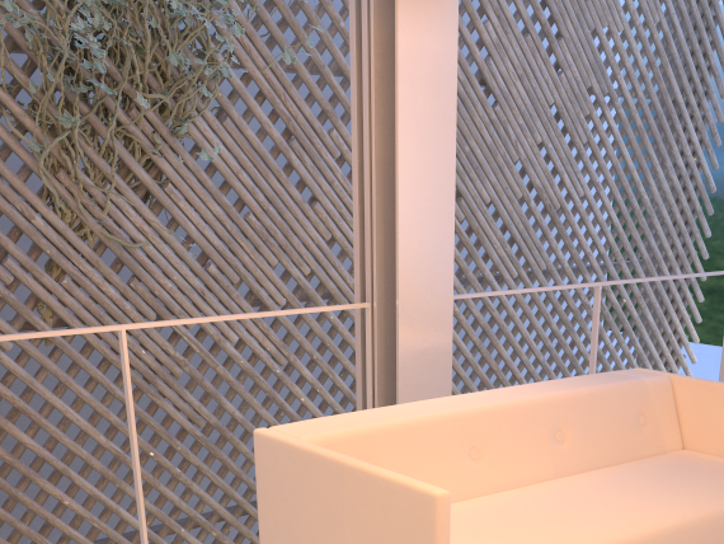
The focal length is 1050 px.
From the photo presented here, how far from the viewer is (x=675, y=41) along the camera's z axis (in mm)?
5727

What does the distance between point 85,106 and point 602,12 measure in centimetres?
259

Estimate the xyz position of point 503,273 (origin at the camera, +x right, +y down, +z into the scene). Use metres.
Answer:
(0.63, 0.02, 4.89)

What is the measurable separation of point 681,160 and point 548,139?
1.08m

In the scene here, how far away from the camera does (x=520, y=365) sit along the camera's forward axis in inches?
201

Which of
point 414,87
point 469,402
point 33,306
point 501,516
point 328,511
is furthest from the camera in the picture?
point 33,306

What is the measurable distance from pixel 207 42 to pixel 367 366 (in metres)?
1.76

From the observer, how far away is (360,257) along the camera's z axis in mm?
2381

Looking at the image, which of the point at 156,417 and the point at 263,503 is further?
the point at 156,417

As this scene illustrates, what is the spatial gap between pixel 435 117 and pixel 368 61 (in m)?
0.17

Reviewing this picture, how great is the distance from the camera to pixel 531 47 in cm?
490

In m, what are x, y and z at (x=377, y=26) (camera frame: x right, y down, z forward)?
(0.03, -0.44, 2.31)

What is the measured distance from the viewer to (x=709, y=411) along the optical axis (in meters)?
2.17

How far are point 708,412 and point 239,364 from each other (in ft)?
6.94

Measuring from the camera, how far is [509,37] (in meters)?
4.80

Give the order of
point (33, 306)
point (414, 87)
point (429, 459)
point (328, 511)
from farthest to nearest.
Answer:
point (33, 306) → point (414, 87) → point (429, 459) → point (328, 511)

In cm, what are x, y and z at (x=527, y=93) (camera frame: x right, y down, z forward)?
(71, -70, 492)

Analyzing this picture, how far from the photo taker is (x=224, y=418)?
546 cm

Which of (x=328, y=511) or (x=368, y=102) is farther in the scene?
(x=368, y=102)

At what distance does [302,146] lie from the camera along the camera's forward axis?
13.5 ft

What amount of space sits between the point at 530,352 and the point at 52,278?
2465mm

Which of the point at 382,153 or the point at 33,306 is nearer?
the point at 382,153

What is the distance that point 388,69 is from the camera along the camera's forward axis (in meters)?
2.33
